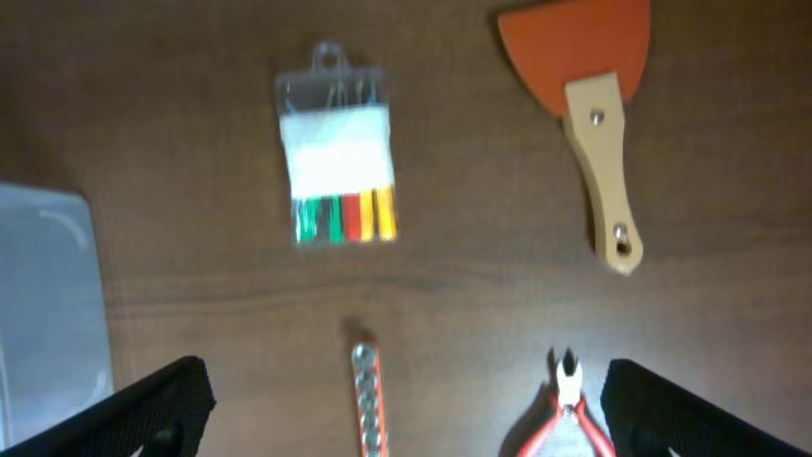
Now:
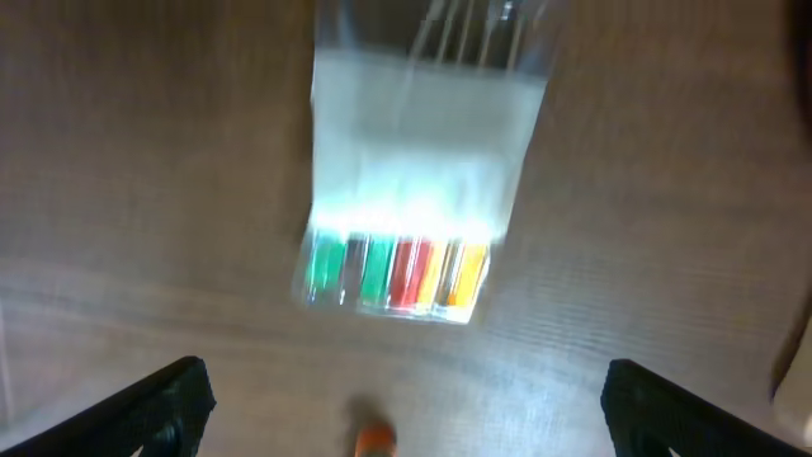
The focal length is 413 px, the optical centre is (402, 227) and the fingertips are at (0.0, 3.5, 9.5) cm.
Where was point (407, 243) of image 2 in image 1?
[345, 196]
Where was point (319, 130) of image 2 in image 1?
[288, 154]
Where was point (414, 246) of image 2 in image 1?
[349, 198]
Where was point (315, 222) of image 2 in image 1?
[295, 198]
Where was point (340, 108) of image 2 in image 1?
[296, 139]
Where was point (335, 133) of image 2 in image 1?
[296, 151]
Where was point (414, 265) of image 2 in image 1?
[353, 209]
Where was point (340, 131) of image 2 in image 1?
[298, 149]
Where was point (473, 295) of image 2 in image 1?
[392, 219]
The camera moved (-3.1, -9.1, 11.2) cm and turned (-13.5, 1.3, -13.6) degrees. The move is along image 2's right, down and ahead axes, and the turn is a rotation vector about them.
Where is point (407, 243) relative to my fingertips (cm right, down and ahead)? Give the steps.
Match in image 1: (345, 196)
Lens distortion: small
With the camera's turn undone = (345, 196) rotated by (13.5, -1.3, 13.6) degrees = (354, 80)
Parallax in y = 80 − 243 = -163 px
Pixels from centre = 80 − 227 = -147 px
Depth = (focal length × move down − pixels from centre × move ahead) / parallax = (413 × (-9.1) − (-147) × 11.2) / (-163) = (-3758.3 − (-1646.4)) / (-163) = -2111.9 / (-163) = 13.0 cm
Right of the camera = (x − centre x) × depth / focal length = (407 − 402) × 13.0 / 413 = 0.2 cm
Down from the camera = (y − centre y) × depth / focal length = (243 − 227) × 13.0 / 413 = 0.5 cm
Offset = (right, down, depth) − fingertips = (0.2, 0.5, 13.0) − (0.0, 3.5, 9.5) = (0.2, -3.0, 3.5) cm
Would closing now pinch that exact spot? no
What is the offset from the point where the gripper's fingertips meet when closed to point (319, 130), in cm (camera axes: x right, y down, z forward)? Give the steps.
Match in image 1: (288, 154)
Lens distortion: small
With the camera's turn undone = (288, 154) rotated by (13.5, -1.3, 13.6) degrees = (303, 18)
Parallax in y = 18 − 130 = -112 px
Pixels from centre = 18 − 227 = -209 px
Depth = (focal length × move down − pixels from centre × move ahead) / parallax = (413 × (-9.1) − (-209) × 11.2) / (-112) = (-3758.3 − (-2340.8)) / (-112) = -1417.5 / (-112) = 12.7 cm
Right of the camera = (x − centre x) × depth / focal length = (319 − 402) × 12.7 / 413 = -2.6 cm
Down from the camera = (y − centre y) × depth / focal length = (130 − 227) × 12.7 / 413 = -3.0 cm
Offset = (right, down, depth) − fingertips = (-2.6, -3.0, 12.7) − (0.0, 3.5, 9.5) = (-2.6, -6.5, 3.2) cm
Would closing now pinch that exact spot? no
